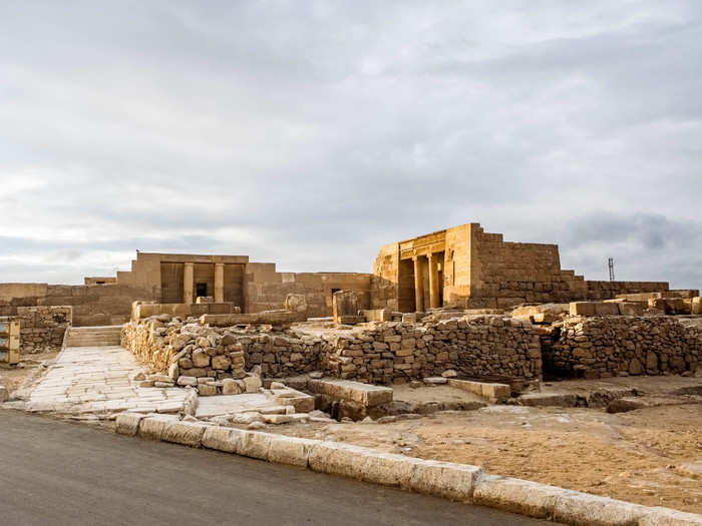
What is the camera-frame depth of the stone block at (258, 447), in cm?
489.5
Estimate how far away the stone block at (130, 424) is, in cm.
568.0
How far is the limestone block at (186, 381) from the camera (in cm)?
781.2
